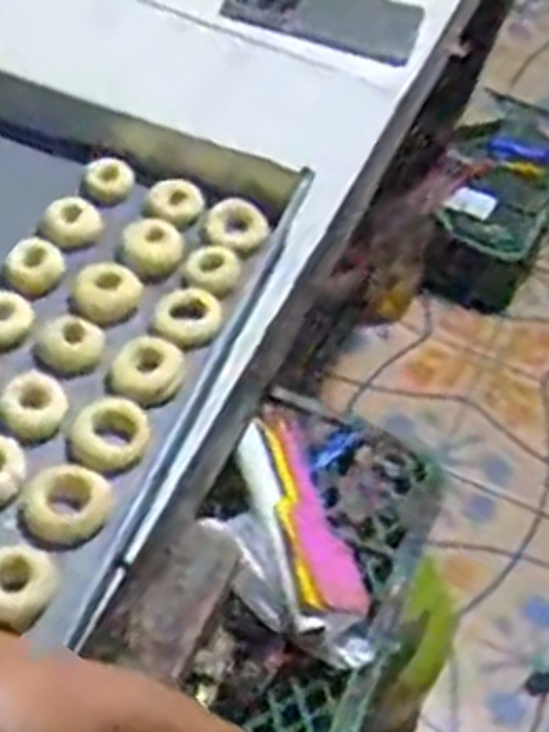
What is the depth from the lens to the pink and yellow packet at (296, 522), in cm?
86.1
